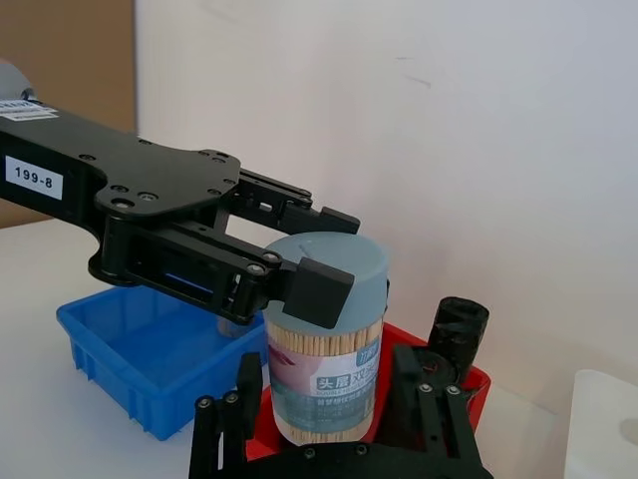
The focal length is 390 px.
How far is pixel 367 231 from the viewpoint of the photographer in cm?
57.6

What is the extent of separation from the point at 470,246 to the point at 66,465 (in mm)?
480

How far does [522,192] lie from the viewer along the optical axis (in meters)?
0.445

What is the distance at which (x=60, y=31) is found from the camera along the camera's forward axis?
65.3cm

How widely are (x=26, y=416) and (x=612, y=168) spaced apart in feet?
2.058

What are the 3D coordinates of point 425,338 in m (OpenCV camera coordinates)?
(0.156, 0.143, 0.569)

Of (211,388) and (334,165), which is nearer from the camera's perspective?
(211,388)

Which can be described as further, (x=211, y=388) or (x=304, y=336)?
(x=211, y=388)

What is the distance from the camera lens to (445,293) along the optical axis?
0.532 metres

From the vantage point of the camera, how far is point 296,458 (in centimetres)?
10.5

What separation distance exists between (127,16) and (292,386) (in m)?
0.822

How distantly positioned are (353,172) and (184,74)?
38.0 centimetres

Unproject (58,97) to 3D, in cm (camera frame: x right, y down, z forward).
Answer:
(-45.8, -25.2, 68.7)

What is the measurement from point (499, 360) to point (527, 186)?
0.232 meters

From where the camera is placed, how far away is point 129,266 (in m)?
0.114

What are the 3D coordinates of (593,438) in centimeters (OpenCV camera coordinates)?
(28.5, 20.5, 40.2)

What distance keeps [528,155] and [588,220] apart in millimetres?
93

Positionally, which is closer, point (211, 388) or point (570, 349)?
point (211, 388)

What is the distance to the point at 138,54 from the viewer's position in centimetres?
76.4

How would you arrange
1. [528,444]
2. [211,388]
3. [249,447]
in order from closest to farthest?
[249,447] < [211,388] < [528,444]

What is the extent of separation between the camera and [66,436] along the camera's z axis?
36.3 centimetres

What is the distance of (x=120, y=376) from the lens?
353 mm

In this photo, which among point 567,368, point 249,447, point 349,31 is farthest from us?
point 349,31
